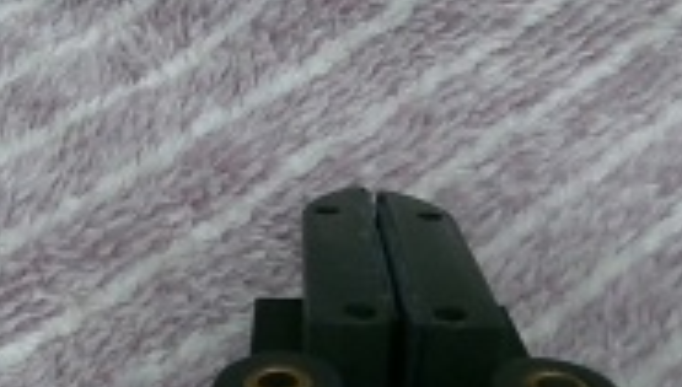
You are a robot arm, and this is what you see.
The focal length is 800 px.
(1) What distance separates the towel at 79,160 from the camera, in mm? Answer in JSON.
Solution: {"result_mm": 128}
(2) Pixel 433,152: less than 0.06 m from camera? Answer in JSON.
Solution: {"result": false}
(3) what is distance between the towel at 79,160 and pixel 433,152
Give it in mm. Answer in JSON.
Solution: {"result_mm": 57}
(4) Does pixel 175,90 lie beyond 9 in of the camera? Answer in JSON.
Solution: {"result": false}
